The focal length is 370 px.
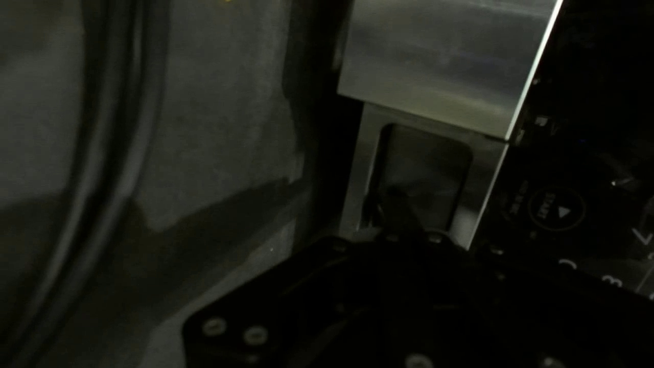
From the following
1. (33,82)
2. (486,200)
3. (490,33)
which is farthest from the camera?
(486,200)

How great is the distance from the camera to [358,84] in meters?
0.111

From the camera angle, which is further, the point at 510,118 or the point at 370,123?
the point at 370,123

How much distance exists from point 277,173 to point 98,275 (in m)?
0.065

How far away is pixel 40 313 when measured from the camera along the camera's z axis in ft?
0.257

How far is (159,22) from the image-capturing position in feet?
0.259

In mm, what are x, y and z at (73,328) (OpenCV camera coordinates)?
(-59, 33, 87)

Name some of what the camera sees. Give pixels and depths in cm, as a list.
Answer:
- dark recessed rectangular button (435,163): 13.0 cm
- START button (556,208): 12.1 cm

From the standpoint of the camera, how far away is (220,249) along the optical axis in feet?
0.404

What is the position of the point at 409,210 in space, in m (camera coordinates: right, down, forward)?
(0.031, 0.010, 0.142)

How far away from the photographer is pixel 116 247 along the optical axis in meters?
0.089

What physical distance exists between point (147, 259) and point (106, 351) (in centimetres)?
2.6

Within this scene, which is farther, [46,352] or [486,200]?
[486,200]

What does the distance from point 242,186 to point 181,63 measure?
0.045 m

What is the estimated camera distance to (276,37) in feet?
0.364

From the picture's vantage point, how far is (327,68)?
13.7 centimetres

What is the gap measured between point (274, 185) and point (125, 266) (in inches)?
2.24

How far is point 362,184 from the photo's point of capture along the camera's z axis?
140 mm
